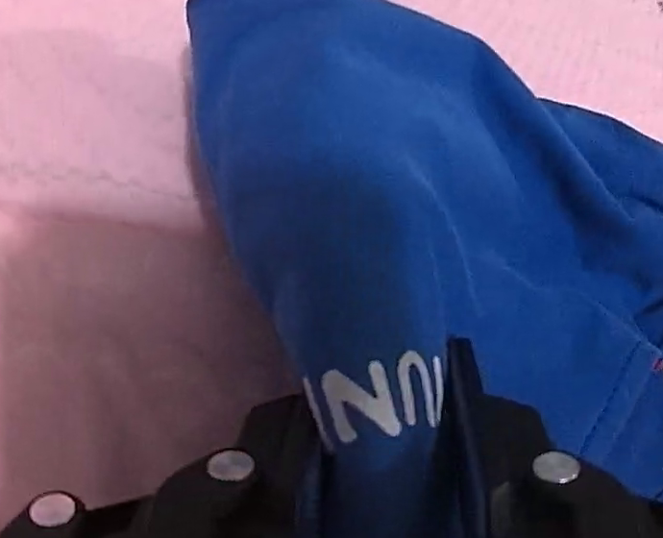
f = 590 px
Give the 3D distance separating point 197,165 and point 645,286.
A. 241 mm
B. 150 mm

B

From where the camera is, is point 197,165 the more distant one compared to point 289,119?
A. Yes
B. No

A

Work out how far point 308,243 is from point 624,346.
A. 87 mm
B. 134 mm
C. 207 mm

A

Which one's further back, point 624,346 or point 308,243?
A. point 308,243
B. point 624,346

B

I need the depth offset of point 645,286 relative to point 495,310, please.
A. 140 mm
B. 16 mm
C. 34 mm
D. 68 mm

C

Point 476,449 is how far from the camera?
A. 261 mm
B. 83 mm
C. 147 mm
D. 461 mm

B

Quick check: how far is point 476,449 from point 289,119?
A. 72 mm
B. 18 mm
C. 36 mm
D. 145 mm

A

